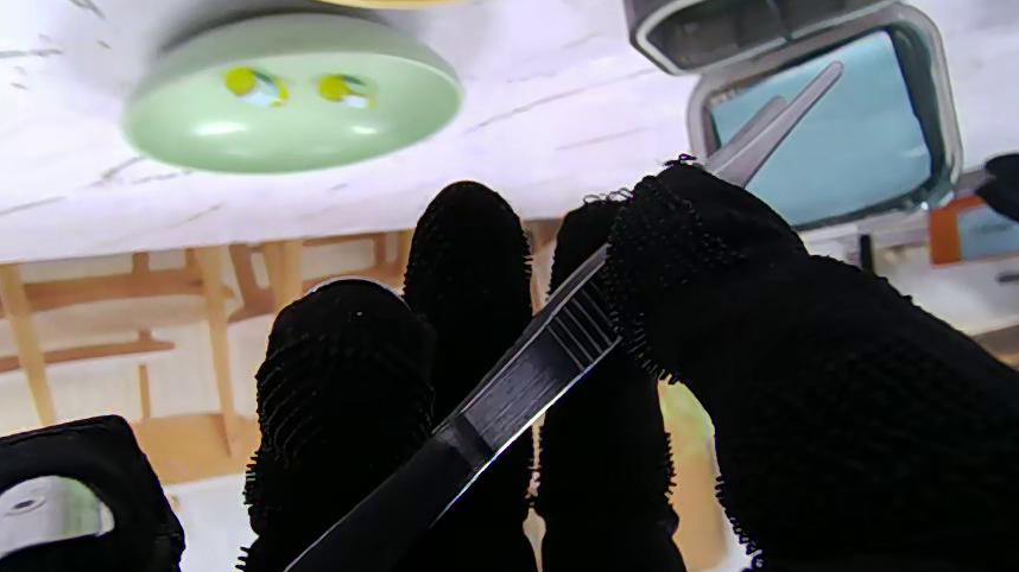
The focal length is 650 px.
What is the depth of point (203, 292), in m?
0.494
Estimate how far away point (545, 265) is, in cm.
62.1
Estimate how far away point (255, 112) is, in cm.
20.5
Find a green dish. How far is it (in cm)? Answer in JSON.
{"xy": [295, 93], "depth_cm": 20.2}
